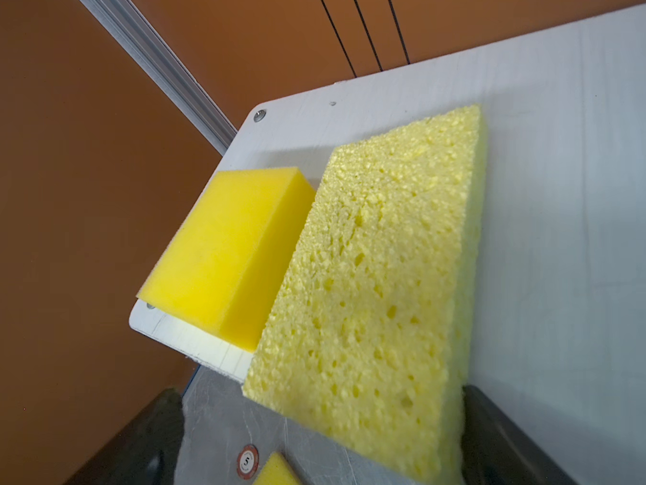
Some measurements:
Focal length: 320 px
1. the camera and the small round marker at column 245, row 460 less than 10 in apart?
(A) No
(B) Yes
(A) No
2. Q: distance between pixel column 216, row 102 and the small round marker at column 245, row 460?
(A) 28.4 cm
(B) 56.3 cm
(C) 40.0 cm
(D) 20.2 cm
(B) 56.3 cm
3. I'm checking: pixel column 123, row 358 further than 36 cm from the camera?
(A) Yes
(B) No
(A) Yes
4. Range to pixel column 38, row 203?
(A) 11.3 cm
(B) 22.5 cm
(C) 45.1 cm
(C) 45.1 cm
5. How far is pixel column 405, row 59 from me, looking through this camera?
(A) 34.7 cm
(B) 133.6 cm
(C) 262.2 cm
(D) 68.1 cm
(A) 34.7 cm
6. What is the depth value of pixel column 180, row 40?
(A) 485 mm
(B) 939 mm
(A) 485 mm
